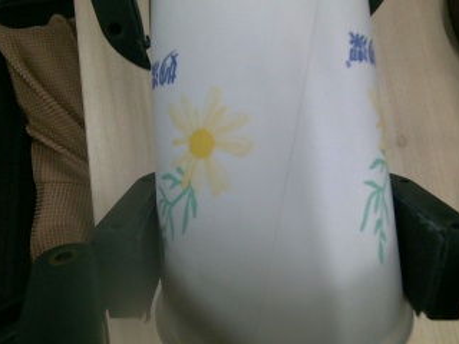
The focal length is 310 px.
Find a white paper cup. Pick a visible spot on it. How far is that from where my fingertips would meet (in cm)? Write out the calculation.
Where the fingertips would meet: at (267, 189), depth ≈ 11.2 cm
White paper cup: at (280, 275), depth ≈ 5.1 cm
Forward = object depth - fingertip depth = 5.1 - 11.2 = -6.1 cm
Right of the fingertips ≈ -0.3 cm
Down from the fingertips ≈ 1.1 cm
Distance = √(forward² + right² + down²) = √((-6.1)² + (-0.3)² + 1.1²) = 6.2 cm
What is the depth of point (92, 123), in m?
0.150
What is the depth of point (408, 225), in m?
0.067
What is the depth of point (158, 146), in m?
0.061
